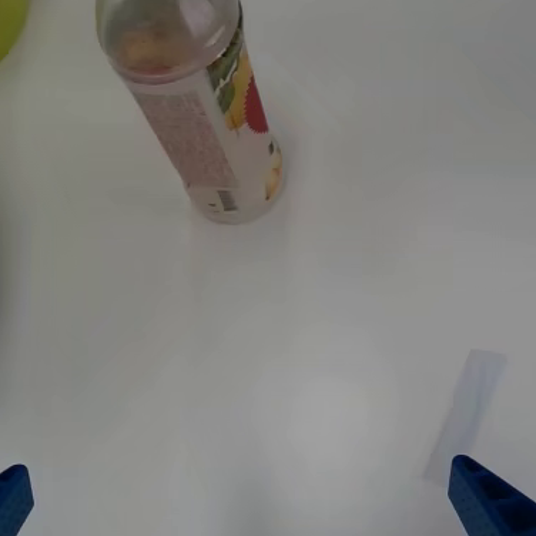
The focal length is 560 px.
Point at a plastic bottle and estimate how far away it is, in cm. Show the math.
Location: (184, 87)
Opposite edges: (107, 57), (242, 20)
Apparent span = √((242 − 107)² + (57 − 20)²) = 140 px
True span ≈ 6.3 cm
Depth = focal length × true span / apparent span = 560 × 6.3 / 140 = 25.2 cm
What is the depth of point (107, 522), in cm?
34.5
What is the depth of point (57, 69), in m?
0.457
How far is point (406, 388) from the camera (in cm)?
32.9
